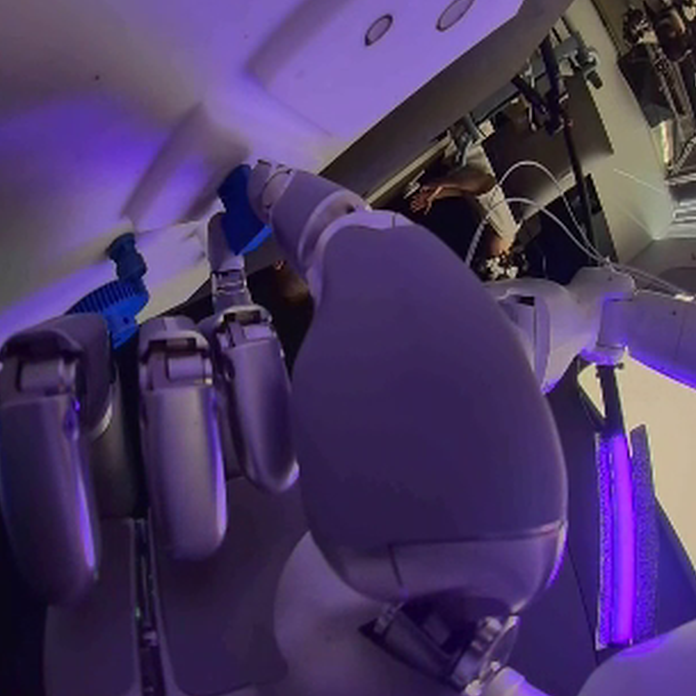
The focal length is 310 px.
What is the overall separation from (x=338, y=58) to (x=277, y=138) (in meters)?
0.04

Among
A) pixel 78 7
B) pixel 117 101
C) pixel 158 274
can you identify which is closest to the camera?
pixel 78 7

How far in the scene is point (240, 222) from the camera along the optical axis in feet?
0.36

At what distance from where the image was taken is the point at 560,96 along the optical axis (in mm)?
535

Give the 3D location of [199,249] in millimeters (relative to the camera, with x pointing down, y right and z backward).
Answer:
(-54, -104, -194)

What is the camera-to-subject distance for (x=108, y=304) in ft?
0.42

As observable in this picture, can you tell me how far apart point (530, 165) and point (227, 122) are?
4.781 feet

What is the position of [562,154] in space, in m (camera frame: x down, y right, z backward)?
(-0.614, 0.949, -1.047)

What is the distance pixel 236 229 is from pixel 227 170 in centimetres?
2.0

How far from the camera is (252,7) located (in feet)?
0.18

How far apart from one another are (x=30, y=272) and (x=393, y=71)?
0.571 ft

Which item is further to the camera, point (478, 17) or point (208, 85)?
point (478, 17)

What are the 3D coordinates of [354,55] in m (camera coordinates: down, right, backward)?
(-0.084, 0.005, -0.091)

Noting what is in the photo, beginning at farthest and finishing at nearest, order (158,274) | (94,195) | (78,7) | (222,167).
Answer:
(158,274) > (222,167) > (94,195) > (78,7)

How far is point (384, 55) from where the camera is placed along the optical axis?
104mm

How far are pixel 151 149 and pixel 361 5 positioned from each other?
75 millimetres

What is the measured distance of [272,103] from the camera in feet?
0.32

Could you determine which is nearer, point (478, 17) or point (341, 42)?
point (341, 42)

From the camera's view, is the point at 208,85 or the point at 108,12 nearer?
the point at 108,12

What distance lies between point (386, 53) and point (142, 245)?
136 mm

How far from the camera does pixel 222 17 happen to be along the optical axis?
51 millimetres

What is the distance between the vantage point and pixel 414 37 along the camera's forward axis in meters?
0.10

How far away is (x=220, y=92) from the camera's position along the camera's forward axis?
7.4cm
